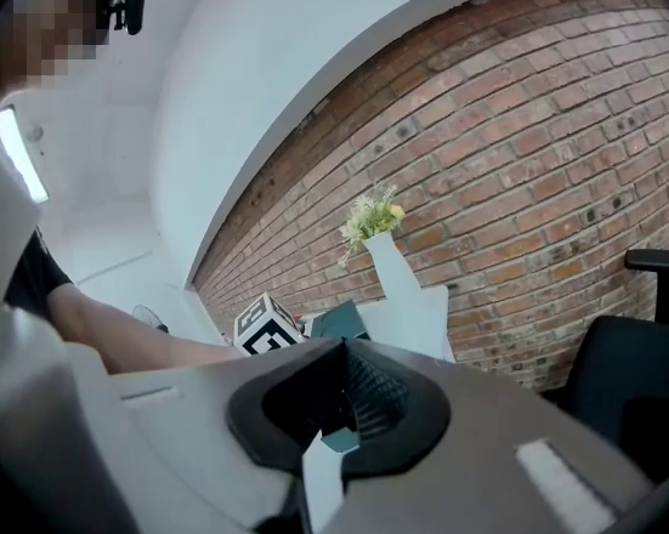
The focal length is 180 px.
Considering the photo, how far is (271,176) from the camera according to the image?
28.38 inches

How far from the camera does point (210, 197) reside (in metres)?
0.805

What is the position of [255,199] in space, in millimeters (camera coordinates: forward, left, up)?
(833, 395, 327)

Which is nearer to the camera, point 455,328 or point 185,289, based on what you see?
point 455,328

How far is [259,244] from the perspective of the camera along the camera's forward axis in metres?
0.958

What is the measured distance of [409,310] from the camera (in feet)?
1.463

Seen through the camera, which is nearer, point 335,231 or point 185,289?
point 335,231

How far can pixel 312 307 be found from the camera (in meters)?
0.905

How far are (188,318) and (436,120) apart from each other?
3242 mm

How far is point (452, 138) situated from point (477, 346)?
67.1 centimetres

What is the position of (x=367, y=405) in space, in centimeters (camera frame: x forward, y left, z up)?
(8.6, -1.7, -7.5)

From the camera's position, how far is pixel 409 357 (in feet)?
0.268

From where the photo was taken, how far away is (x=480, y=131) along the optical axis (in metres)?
0.299

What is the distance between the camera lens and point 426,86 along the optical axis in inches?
12.22

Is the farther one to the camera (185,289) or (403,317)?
(185,289)

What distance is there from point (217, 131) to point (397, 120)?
2.423 feet

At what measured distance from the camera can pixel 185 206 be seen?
1.087 metres

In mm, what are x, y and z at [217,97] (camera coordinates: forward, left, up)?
(527, 521, 714)

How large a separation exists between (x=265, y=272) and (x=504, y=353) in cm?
117.1

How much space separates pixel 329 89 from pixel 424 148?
0.331 metres

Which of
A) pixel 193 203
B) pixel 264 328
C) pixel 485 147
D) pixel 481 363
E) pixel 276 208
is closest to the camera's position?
pixel 264 328

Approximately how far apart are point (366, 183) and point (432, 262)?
31.7 centimetres

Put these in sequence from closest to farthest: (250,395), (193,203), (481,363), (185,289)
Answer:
(250,395) < (481,363) < (193,203) < (185,289)
